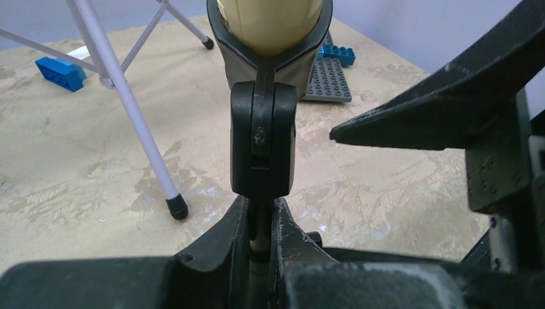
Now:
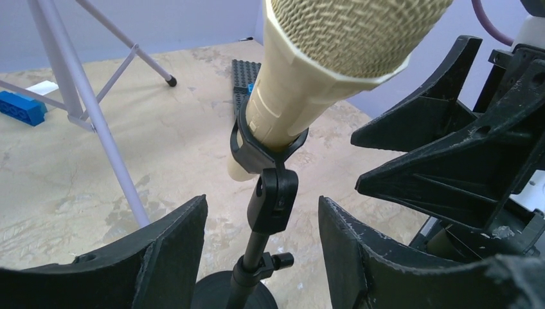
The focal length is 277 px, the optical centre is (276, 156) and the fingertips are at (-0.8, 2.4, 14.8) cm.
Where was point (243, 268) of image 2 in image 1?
[254, 254]
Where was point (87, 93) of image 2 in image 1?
[105, 49]
